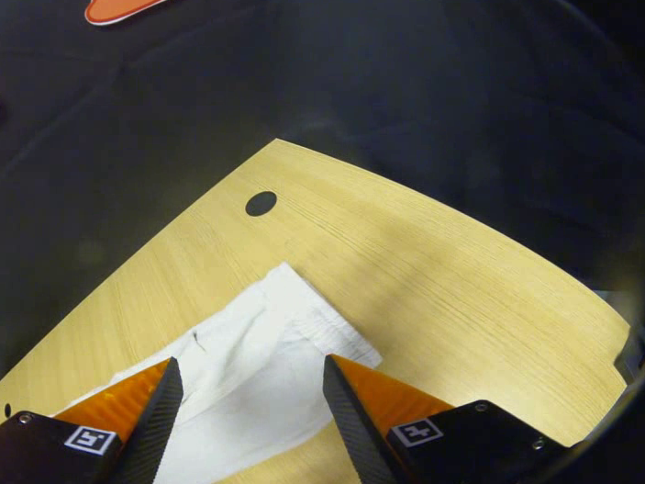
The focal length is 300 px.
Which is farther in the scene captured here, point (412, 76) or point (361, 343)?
point (412, 76)

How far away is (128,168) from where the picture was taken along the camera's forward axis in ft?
1.095

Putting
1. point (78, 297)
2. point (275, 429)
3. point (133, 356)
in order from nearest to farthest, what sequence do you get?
point (275, 429)
point (133, 356)
point (78, 297)

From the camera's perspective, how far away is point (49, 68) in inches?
5.89

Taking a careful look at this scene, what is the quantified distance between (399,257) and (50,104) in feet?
1.454

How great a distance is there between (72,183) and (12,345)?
0.458m

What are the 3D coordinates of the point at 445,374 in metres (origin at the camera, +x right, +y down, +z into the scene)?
(0.120, 0.131, 0.226)

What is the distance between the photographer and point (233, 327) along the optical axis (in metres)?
0.301

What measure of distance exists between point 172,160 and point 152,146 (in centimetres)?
4.8

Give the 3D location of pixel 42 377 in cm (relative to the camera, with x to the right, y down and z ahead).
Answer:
(-48.5, 30.1, 29.6)

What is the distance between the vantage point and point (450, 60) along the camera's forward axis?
0.485 metres

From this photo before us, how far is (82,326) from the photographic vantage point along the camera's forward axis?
36.8 centimetres

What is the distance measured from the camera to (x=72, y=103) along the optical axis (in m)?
0.201

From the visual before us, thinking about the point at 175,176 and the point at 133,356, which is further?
the point at 175,176

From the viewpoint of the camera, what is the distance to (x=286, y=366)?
0.259 meters

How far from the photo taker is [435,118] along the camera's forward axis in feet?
1.894

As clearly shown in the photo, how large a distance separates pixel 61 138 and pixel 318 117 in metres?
0.472
